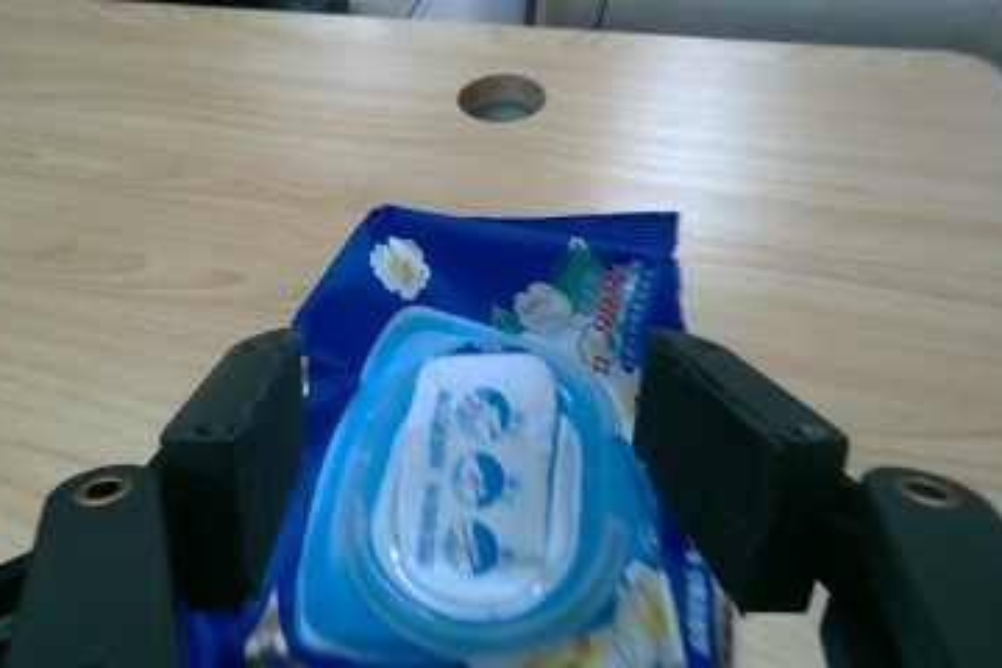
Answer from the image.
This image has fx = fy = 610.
<question>For my lab report, what is the width of the white textured wet wipe at pixel [474, 441] (millimeters)?</question>
<answer>~45mm</answer>
<question>Along the viewing direction, how far away is the blue wipes pack at pixel [482, 546] (millimeters)?</question>
<answer>~158mm</answer>
<question>Let me know the length of the white textured wet wipe at pixel [474, 441]. Answer in millimeters.</question>
<answer>~75mm</answer>
<question>What's the depth to the white textured wet wipe at pixel [474, 441] (millimeters)?</question>
<answer>~175mm</answer>
